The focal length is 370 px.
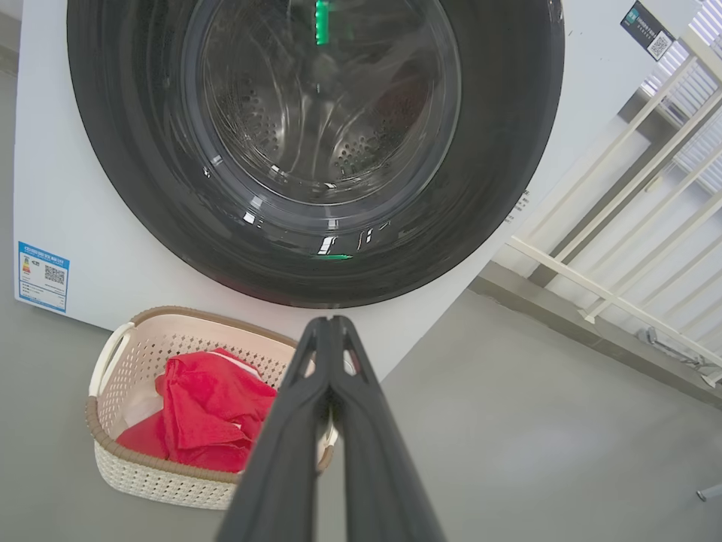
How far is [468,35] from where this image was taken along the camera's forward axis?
344 millimetres

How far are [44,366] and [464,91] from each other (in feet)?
2.097

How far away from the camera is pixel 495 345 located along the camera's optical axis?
1.213 m

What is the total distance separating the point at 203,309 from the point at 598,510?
954mm

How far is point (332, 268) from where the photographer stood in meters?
0.475

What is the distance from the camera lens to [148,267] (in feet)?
1.598

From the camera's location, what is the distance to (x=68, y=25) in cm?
30.3

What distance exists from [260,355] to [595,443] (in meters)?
1.006

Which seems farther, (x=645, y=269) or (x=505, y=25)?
(x=645, y=269)

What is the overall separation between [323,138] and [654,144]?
4.918ft

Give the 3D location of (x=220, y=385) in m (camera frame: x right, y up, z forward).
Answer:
(-0.179, -0.146, 0.462)

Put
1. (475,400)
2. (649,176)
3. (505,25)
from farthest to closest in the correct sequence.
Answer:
(649,176)
(475,400)
(505,25)

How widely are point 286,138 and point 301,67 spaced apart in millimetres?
85

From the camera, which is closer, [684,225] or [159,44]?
[159,44]

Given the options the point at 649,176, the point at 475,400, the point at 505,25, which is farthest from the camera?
the point at 649,176

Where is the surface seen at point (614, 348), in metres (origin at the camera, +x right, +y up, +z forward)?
(1.106, -0.340, 1.649)

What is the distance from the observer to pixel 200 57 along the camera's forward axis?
0.369 meters

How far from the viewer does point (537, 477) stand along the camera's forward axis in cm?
82.1

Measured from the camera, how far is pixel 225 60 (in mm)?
386

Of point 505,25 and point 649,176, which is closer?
point 505,25

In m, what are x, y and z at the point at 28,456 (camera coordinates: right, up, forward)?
(-0.385, -0.216, 0.394)

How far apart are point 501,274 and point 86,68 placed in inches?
62.15

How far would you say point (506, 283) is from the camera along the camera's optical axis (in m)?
1.579
